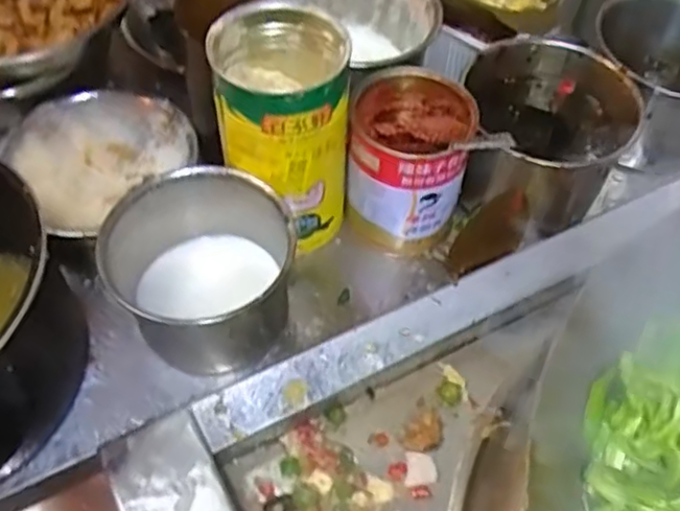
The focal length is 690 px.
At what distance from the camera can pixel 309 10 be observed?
1.640ft

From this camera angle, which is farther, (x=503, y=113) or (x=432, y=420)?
(x=503, y=113)

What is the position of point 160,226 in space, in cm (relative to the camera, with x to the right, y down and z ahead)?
(-14.3, -2.3, 55.1)

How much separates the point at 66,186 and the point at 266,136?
0.217 meters

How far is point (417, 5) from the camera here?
2.158ft

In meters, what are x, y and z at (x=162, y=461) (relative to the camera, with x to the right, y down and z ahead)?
(-0.128, 0.148, 0.490)

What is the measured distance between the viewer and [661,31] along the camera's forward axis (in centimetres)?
65.4

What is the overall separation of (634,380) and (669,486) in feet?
0.226

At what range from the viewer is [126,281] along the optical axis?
0.551m

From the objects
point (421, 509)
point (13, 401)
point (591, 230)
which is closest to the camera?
point (13, 401)

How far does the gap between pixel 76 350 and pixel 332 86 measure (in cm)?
28.6

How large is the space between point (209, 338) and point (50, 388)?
0.131 m

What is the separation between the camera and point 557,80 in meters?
0.639

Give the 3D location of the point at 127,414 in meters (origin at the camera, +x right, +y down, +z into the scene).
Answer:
(-0.164, 0.123, 0.528)

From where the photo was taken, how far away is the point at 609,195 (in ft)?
2.239

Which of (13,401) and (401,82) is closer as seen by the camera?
(13,401)

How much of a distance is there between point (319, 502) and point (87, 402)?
0.644 ft

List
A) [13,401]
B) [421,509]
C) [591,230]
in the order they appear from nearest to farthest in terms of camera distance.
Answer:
[13,401], [421,509], [591,230]

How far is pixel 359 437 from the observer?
1.813 ft

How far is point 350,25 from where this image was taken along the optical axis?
27.77 inches

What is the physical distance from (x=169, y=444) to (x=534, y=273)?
0.336 metres

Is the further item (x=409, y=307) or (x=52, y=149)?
(x=52, y=149)

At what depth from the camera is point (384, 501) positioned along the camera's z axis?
1.706ft
